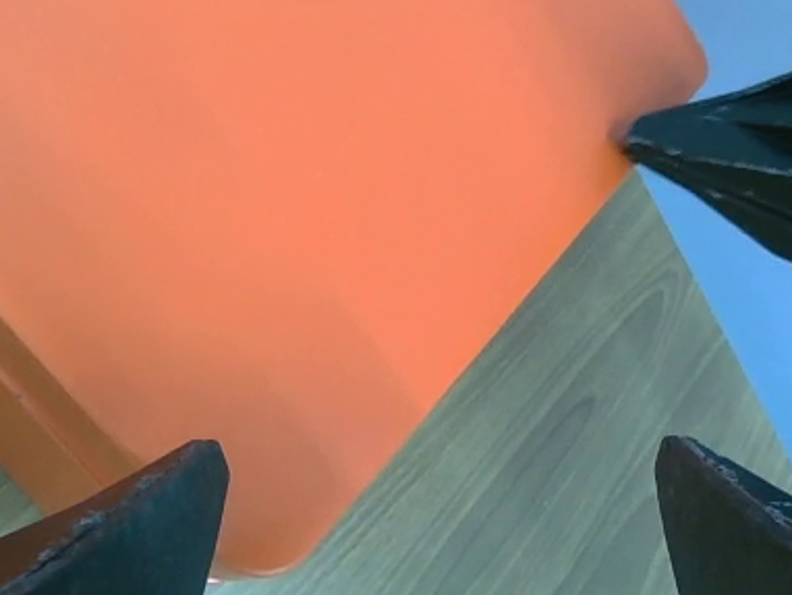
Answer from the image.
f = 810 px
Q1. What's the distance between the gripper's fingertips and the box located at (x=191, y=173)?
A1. 87 mm

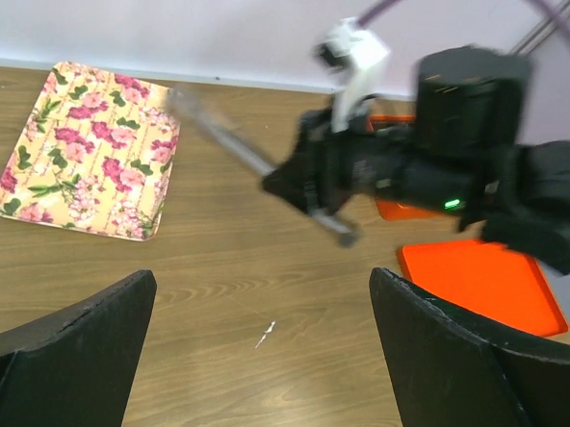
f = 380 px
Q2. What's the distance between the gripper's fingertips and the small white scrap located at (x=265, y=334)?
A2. 397 mm

